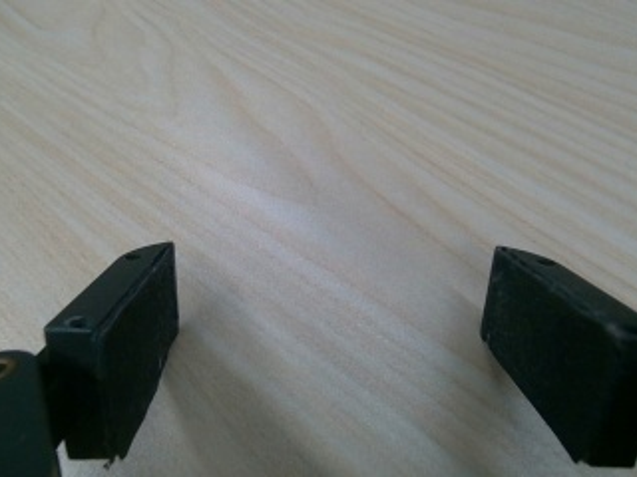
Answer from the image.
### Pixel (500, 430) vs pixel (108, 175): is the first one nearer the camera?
Yes.

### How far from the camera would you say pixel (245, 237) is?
11.7 cm.

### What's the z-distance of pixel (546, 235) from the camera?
12.3 cm.

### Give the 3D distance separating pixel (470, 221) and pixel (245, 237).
6.2 cm.

